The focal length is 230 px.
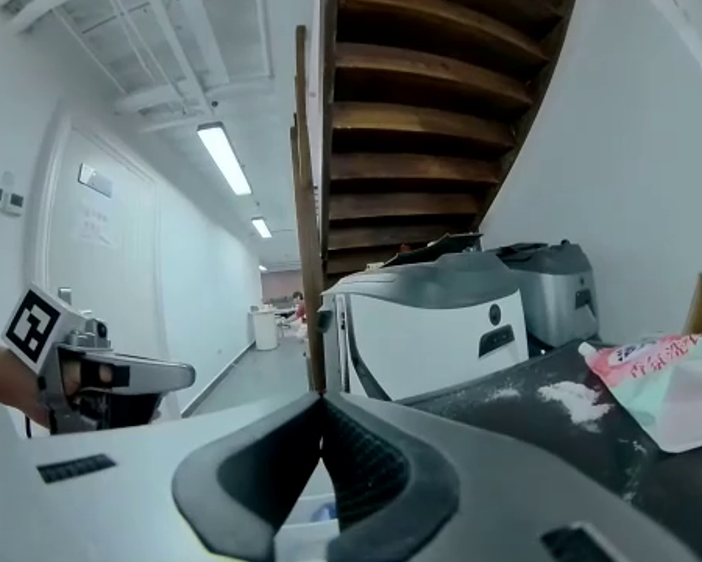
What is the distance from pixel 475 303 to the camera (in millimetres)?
533

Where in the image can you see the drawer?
(294,533)

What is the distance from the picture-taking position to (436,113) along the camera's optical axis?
3.508ft

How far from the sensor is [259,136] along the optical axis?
1968 millimetres

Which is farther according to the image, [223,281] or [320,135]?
[223,281]

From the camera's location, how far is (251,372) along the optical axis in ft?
9.349

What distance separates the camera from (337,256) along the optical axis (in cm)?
180.4

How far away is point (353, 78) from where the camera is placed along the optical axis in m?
0.841

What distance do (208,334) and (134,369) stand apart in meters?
2.736

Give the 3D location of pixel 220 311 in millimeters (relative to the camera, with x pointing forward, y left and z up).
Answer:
(2865, 1741, -415)

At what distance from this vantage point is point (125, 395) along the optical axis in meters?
0.149

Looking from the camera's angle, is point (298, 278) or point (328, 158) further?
point (298, 278)

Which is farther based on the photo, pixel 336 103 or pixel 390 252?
pixel 390 252

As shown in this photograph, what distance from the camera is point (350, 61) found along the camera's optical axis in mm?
762

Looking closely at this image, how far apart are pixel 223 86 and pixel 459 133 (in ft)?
4.661

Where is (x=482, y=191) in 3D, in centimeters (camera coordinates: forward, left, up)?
(156.9, -97.1, 64.8)

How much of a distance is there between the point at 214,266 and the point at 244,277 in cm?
135.5

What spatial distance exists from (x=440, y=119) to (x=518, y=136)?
54.5cm
